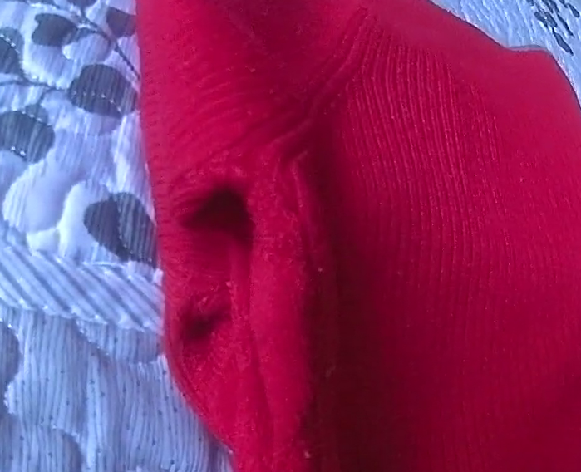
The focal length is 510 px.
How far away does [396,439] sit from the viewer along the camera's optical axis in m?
0.127

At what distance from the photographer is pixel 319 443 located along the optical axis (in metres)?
0.095

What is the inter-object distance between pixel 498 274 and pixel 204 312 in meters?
0.094

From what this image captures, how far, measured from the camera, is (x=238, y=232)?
0.391ft

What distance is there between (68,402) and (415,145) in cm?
12.5

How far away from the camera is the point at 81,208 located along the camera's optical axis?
13.2 cm

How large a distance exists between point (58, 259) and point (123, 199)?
26 millimetres

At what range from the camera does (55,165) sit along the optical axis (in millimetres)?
133

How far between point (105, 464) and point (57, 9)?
6.03 inches

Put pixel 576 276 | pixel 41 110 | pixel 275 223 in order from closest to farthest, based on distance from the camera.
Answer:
1. pixel 275 223
2. pixel 41 110
3. pixel 576 276

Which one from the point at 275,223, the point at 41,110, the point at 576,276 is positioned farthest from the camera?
the point at 576,276

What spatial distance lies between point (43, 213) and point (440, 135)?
125 mm

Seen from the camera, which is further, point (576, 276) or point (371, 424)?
point (576, 276)

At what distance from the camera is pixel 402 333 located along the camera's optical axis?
5.38 inches

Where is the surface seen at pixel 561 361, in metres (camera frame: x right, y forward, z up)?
(0.094, 0.155, -0.038)

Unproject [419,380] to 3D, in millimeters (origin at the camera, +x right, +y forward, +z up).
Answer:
(36, 135, -39)

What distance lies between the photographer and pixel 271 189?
11.4cm

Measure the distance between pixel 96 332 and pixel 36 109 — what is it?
0.236 feet

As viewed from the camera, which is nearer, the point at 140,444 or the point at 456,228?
the point at 140,444

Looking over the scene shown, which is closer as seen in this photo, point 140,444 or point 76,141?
point 140,444

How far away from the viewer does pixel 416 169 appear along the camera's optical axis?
0.156m

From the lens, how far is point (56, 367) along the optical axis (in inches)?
4.34

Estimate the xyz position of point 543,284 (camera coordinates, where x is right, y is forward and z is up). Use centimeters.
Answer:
(8.7, 16.1, -1.2)
